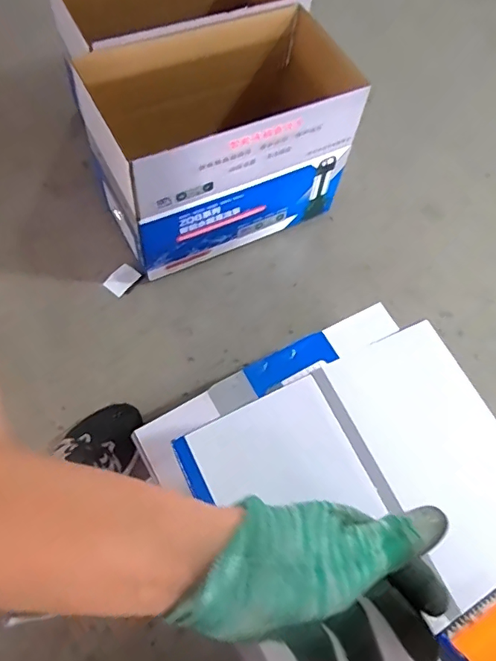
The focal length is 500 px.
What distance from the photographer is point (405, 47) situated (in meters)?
1.08

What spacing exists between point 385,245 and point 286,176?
0.28 meters

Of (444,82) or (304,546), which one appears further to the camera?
(444,82)

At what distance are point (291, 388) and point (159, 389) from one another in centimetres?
49.9

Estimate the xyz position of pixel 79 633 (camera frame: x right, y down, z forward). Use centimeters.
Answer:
(-22.7, 40.8, 66.8)

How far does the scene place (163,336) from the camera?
0.86 meters

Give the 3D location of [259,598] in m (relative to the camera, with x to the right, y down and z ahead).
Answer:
(0.005, 0.127, 0.235)

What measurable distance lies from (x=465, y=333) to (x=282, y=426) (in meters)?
0.68

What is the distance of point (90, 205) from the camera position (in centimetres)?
93.5

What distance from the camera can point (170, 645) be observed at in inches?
26.45

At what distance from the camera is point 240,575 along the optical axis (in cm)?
23.5

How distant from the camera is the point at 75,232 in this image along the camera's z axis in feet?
3.00

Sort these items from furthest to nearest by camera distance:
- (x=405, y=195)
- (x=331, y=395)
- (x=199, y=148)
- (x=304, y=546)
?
(x=405, y=195) > (x=199, y=148) > (x=331, y=395) > (x=304, y=546)

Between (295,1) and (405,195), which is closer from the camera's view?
(295,1)

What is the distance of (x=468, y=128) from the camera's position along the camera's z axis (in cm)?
107.6

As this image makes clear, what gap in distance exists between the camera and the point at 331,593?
237 millimetres

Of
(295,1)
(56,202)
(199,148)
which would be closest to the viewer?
(199,148)

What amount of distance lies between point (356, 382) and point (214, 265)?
586 mm

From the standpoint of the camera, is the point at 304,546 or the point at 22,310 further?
the point at 22,310

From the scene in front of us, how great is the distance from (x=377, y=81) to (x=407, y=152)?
0.564 feet

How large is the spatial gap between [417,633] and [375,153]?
95.0cm

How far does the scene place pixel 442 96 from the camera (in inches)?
42.25

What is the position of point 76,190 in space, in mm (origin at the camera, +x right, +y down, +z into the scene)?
(-327, -267, 945)
